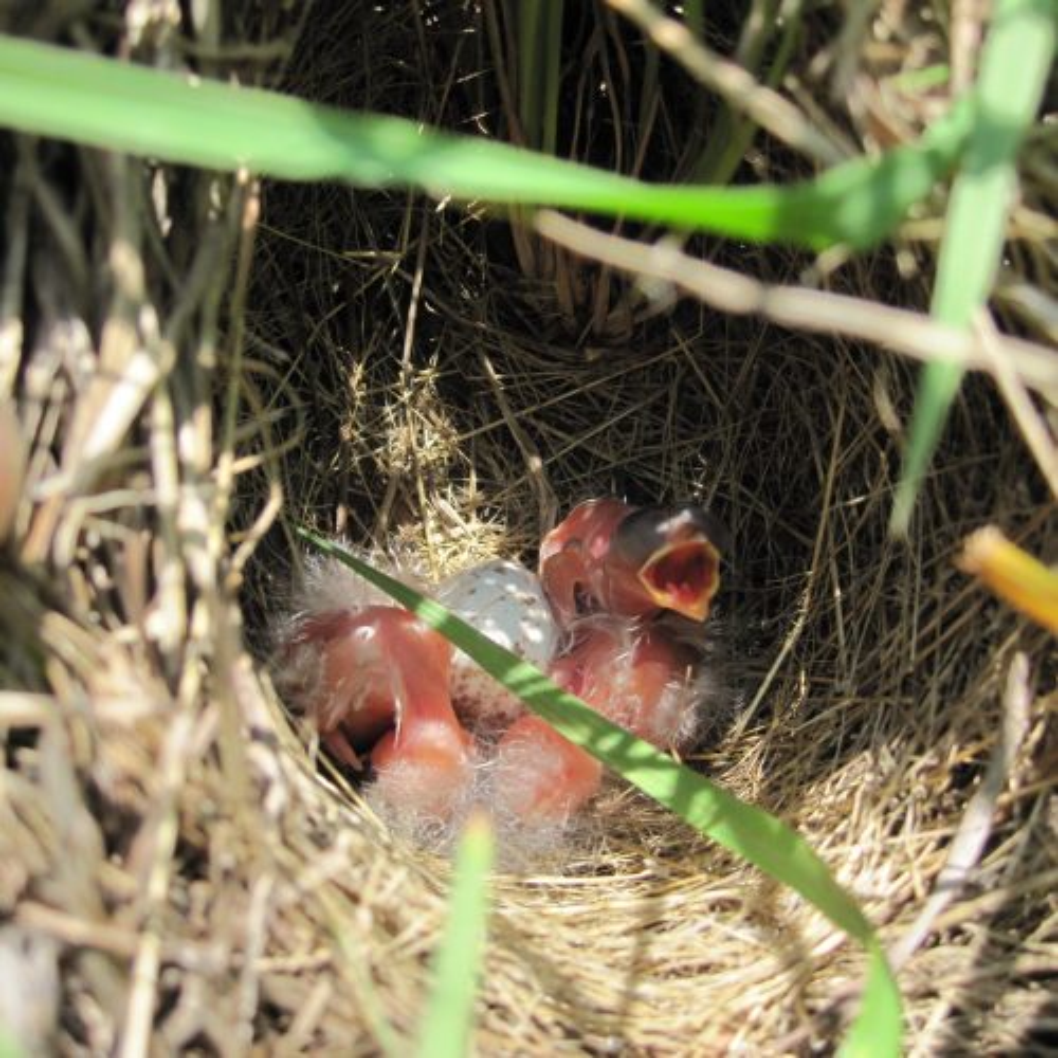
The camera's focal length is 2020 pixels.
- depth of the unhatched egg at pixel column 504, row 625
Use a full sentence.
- The depth at the unhatched egg at pixel column 504, row 625 is 0.227 m.
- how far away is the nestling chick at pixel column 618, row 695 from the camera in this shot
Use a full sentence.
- From the viewpoint of this photo, the nestling chick at pixel column 618, row 695 is 0.226 m away.
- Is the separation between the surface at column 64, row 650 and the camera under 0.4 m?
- Yes
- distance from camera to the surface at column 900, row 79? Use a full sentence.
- The depth of the surface at column 900, row 79 is 0.175 m.
